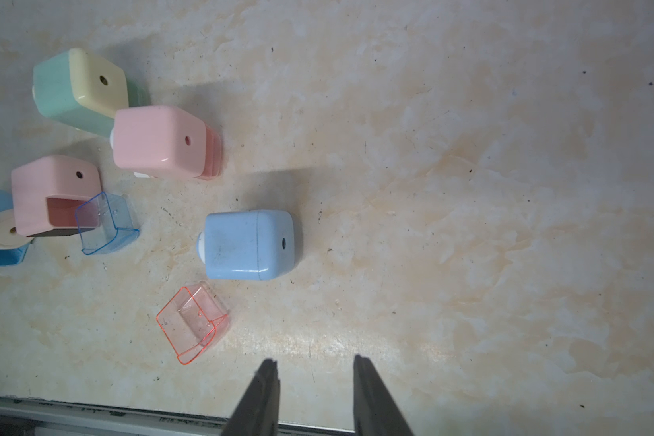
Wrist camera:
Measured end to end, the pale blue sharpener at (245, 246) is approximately 81 millimetres.
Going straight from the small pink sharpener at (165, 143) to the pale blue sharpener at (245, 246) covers 112 millimetres.
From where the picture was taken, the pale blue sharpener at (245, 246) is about 212 millimetres away.
